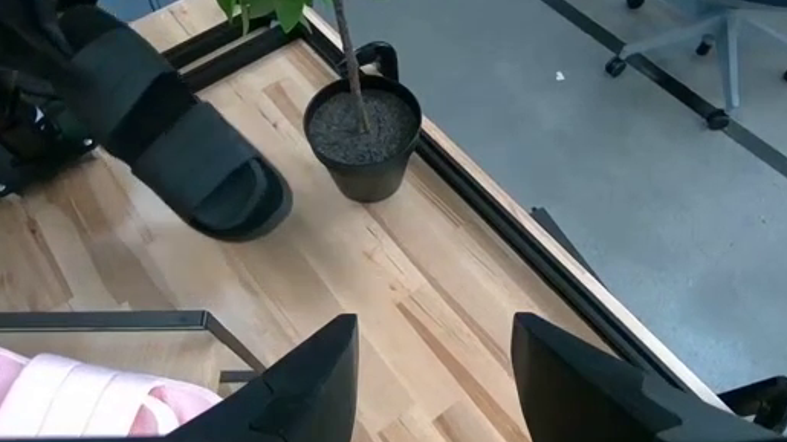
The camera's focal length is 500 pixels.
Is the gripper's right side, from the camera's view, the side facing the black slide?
no
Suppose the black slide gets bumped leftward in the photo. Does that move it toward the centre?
no
